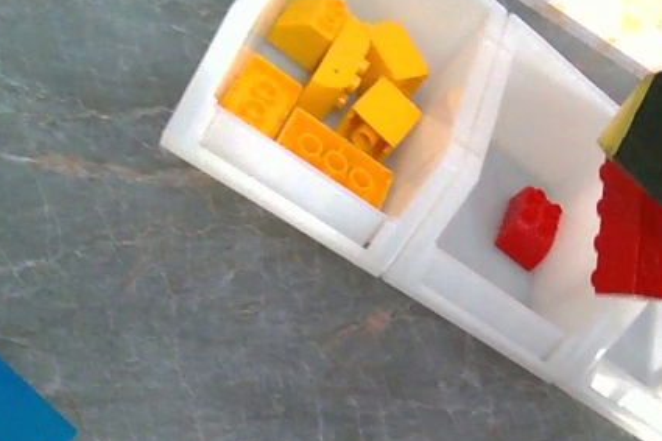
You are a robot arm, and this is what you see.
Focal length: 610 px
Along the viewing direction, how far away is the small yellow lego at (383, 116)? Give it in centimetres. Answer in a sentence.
The distance between the lens and the small yellow lego at (383, 116) is 34.1 cm.

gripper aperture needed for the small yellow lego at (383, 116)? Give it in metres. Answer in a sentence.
For the small yellow lego at (383, 116), the width is 0.041 m.

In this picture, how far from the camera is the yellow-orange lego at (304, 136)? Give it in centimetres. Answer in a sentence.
Relative to the camera, the yellow-orange lego at (304, 136) sits at a depth of 31.7 cm.

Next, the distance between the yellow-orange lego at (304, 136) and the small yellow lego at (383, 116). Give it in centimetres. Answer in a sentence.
The small yellow lego at (383, 116) lies at a distance from the yellow-orange lego at (304, 136) of about 5.1 cm.

